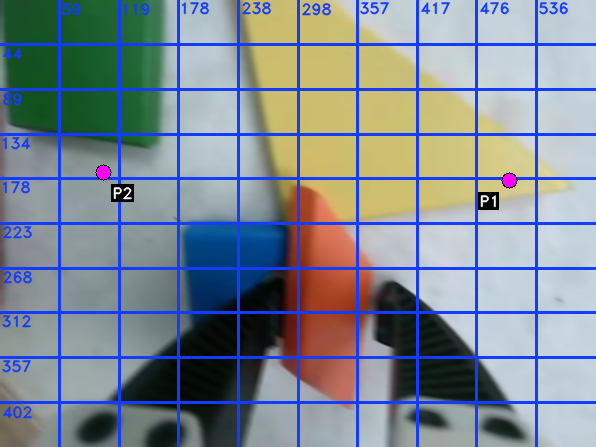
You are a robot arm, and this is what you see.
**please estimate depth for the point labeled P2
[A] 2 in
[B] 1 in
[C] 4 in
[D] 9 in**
C

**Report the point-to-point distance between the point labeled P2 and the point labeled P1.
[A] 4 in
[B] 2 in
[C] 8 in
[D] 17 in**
A

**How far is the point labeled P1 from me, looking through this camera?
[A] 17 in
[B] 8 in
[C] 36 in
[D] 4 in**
D

